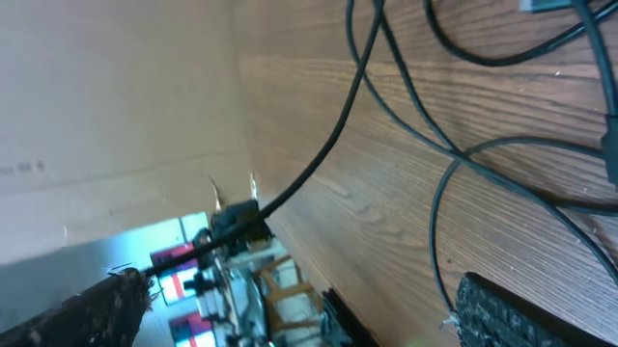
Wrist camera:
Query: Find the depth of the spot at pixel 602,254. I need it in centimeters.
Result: Looks like 16.5 centimeters.
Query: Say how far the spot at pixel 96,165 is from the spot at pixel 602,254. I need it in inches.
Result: ~31.4 inches
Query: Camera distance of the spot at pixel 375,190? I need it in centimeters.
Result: Approximately 34.1 centimeters.
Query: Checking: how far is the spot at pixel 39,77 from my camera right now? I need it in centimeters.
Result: About 58.3 centimeters.
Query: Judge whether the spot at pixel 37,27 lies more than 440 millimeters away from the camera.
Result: Yes.
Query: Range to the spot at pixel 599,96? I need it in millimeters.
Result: About 153 millimeters from the camera.
